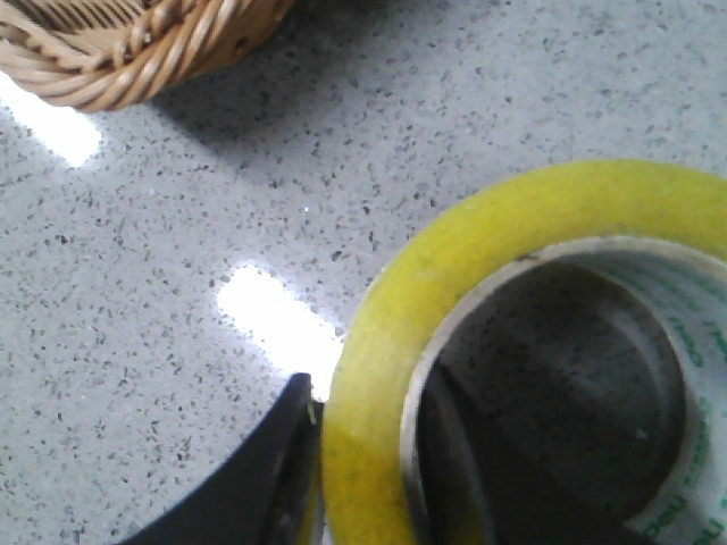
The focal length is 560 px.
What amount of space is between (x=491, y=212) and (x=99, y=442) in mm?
156

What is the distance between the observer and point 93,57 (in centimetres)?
13.2

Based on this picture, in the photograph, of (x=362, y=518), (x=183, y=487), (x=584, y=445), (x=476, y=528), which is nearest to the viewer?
(x=476, y=528)

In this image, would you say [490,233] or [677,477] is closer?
[490,233]

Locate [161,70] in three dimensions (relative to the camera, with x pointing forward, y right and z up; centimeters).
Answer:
(12.9, -4.5, 4.3)

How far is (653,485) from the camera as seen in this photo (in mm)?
152

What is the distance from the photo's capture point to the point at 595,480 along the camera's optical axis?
0.16m

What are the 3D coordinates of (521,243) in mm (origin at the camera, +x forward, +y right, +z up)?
(98, 28, 3)

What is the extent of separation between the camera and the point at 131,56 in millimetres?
131

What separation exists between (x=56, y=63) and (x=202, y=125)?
6.5cm

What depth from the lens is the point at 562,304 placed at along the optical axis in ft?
0.54

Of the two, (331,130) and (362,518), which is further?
(331,130)

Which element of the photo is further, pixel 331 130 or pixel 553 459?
pixel 331 130

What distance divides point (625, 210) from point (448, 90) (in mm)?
99

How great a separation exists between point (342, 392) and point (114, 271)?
131 millimetres

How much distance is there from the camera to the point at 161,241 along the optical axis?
0.20m

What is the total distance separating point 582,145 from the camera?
0.563ft

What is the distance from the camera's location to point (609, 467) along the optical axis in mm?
157

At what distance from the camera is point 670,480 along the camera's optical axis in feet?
0.47

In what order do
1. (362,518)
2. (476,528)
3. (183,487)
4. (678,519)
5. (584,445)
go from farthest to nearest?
(183,487), (584,445), (678,519), (362,518), (476,528)

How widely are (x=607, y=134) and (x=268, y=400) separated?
133 millimetres

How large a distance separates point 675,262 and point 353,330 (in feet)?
0.19

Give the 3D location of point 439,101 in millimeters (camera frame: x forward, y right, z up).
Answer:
(183, 26, 51)
